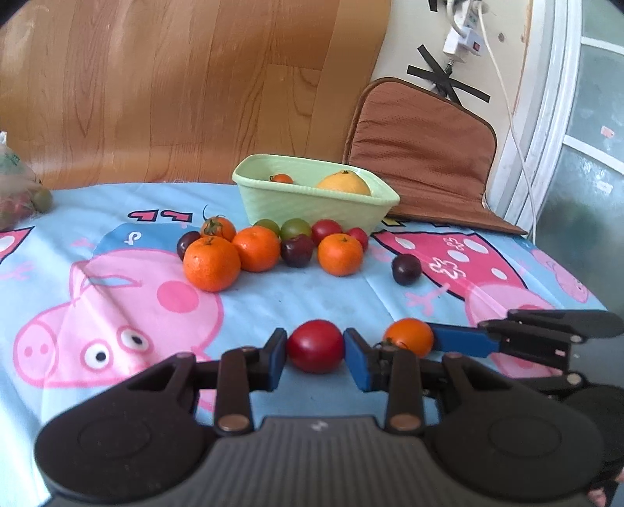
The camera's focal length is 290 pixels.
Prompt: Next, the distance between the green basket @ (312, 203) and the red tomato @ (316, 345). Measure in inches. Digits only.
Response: 6.4

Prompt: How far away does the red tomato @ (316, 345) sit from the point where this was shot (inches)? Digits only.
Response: 5.7

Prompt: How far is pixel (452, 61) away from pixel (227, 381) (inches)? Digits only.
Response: 25.1

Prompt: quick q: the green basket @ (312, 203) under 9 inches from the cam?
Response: no

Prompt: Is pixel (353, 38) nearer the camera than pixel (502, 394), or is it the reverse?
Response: pixel (502, 394)

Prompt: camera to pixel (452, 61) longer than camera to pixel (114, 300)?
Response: yes

